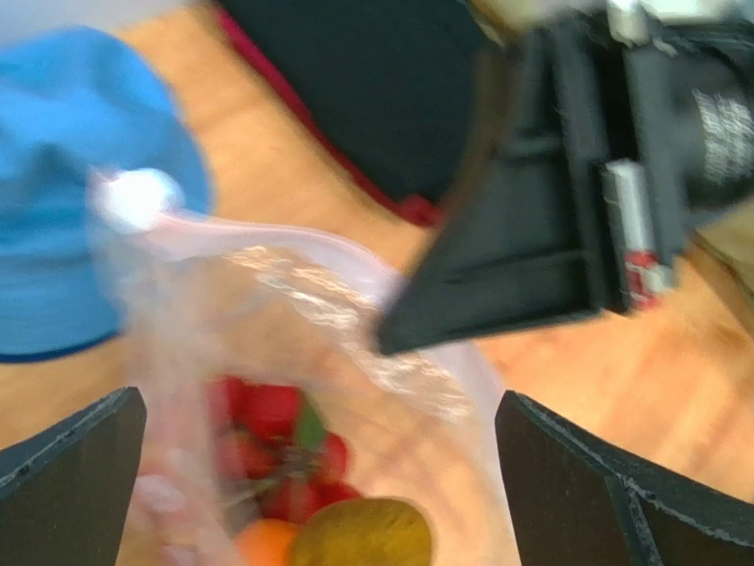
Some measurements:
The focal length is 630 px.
The approach depth from the fingertips to the blue bucket hat at (23, 195) is about 216 mm.
The Euclidean distance from the gripper fingertips to the olive-brown fruit at (359, 553) is 146 mm.
Compared with the fingertips, the blue bucket hat at (23, 195) sits off to the side by 179 mm to the left.
